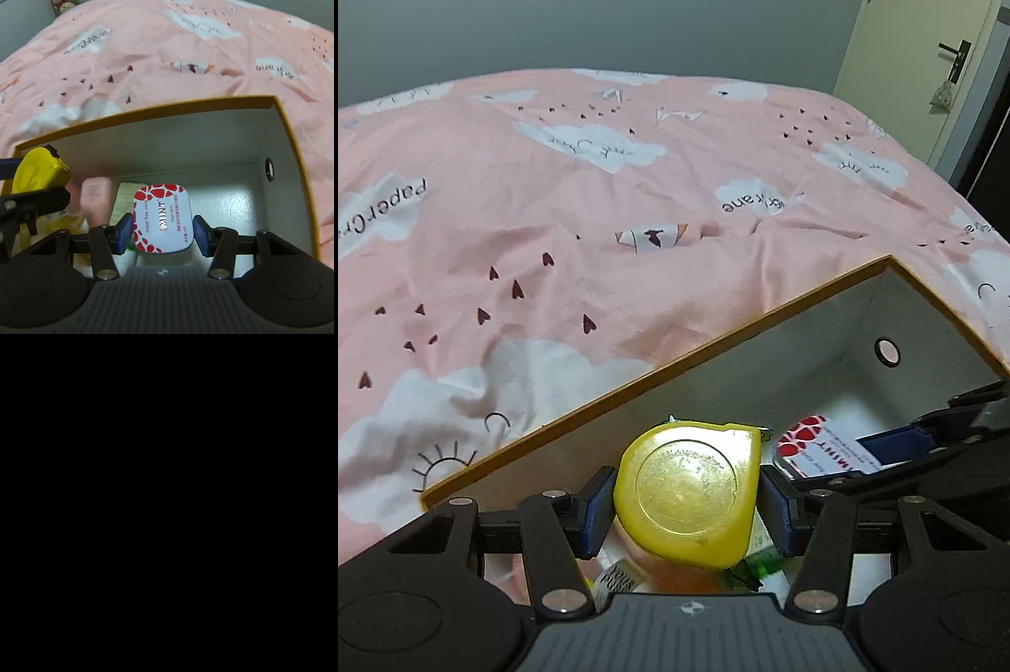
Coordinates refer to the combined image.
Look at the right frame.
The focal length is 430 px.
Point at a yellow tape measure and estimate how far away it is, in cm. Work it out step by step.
Location: (688, 493)
Endpoints: (676, 563), (694, 422)
Size in the image = √((694 - 676)² + (563 - 422)²) = 142 px
Real size ≈ 4.5 cm
Distance = focal length · real size / size in the image = 430 · 4.5 / 142 = 13.6 cm
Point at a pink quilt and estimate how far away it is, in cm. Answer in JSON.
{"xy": [516, 219], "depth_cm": 39.9}
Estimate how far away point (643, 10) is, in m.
1.403
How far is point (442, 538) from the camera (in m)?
0.080
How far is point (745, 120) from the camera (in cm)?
80.8
